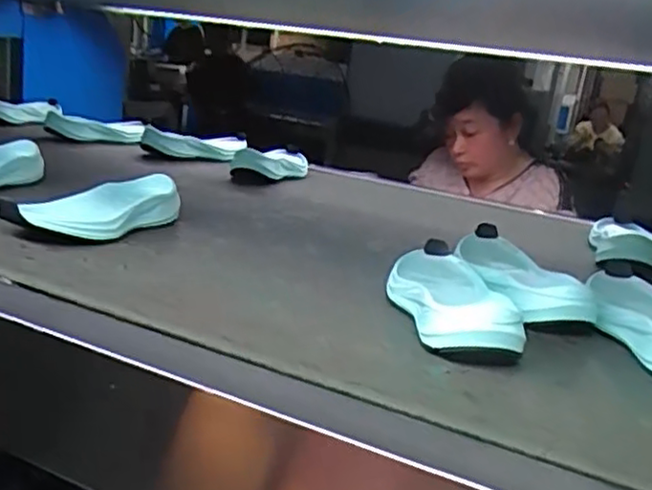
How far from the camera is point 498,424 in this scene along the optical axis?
1.226ft

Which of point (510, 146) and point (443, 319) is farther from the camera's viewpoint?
point (510, 146)

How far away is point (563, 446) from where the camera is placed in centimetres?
36.4

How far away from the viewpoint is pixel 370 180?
1142 millimetres

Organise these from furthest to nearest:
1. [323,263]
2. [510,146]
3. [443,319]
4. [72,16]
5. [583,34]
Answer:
[72,16] → [510,146] → [583,34] → [323,263] → [443,319]

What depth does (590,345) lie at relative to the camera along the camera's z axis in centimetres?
52.1

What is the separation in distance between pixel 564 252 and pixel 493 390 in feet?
1.598

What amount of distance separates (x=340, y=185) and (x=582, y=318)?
0.624 meters

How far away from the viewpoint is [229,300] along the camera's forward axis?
519mm

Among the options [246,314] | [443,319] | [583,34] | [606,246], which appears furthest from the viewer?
[583,34]

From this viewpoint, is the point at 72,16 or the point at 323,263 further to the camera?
the point at 72,16

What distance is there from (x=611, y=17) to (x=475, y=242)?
0.452 m

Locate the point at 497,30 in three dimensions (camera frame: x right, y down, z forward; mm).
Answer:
(216, -270, 873)

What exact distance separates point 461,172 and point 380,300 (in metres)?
0.990

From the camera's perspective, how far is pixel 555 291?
1.682 feet

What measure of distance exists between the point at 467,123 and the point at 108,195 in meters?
0.900

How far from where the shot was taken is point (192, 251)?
0.640m

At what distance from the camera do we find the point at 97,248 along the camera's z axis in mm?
591

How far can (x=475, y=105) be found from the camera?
138.1 centimetres

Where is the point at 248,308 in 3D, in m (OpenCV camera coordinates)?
(-0.057, 0.047, 0.505)

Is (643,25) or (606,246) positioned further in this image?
(643,25)

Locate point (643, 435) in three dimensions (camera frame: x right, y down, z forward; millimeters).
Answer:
(177, 106, 383)

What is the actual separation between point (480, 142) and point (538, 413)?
1.095m
